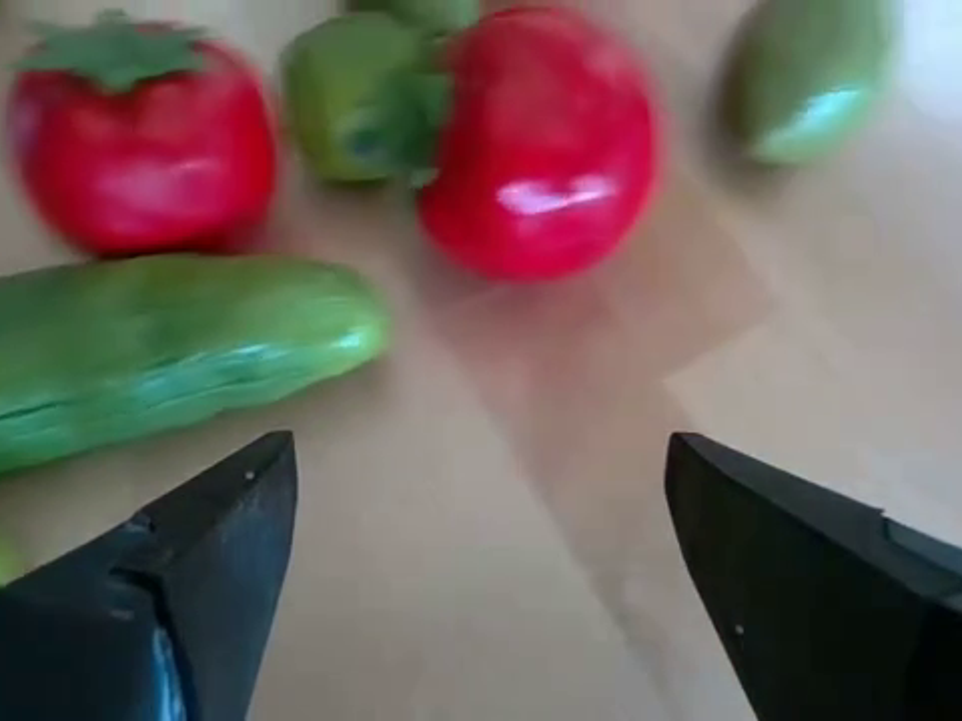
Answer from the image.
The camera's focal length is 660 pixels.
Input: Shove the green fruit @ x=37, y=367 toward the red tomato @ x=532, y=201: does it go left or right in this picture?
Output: right
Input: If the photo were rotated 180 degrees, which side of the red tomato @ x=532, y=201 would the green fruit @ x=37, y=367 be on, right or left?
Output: right
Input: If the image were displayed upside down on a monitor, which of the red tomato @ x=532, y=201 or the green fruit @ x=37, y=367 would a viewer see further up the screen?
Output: the green fruit
